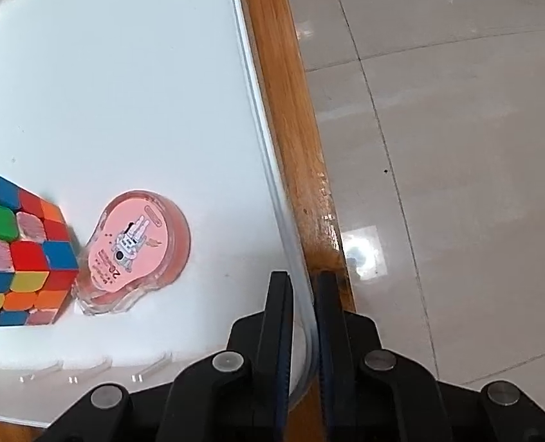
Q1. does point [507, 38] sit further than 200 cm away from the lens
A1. no

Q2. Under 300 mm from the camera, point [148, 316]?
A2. yes

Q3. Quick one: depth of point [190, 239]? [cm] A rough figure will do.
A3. 19

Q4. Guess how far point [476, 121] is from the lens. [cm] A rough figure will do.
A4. 81

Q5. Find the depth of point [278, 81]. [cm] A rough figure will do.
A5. 20

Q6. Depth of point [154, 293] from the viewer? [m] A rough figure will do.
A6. 0.19

